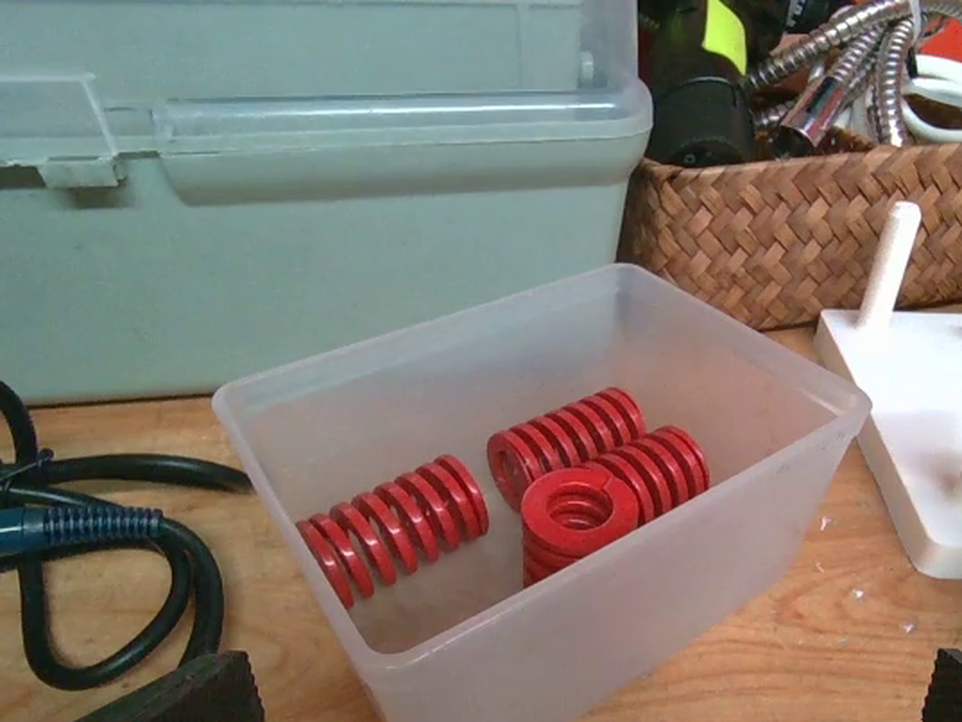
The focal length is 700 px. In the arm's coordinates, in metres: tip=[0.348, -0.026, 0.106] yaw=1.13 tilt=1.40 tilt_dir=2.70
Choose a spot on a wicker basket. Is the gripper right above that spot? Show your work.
Wicker basket: pixel (771, 240)
Going straight down, the gripper lands: below the image
Offset right in the image ≈ 0.083 m
Offset up in the image ≈ 0.254 m
Image right, in the arm's axes = (cos(yaw), sin(yaw)) = (cos(1.13), sin(1.13)) = (0.427, 0.904)
Image up, in the arm's axes = (-sin(yaw), cos(yaw)) = (-0.904, 0.427)
Move = offset right × image right + offset up × image up = 0.083 × (0.427, 0.904) + 0.254 × (-0.904, 0.427) = (-0.194, 0.183) m
Goal = tip + move = (0.348, -0.026) + (-0.194, 0.183) = (0.154, 0.157) m
Length of the move = √((-0.194)² + 0.183²) = 0.267 m
Lined up (within 0.02 m)? 0.267 ≥ 0.02, so no
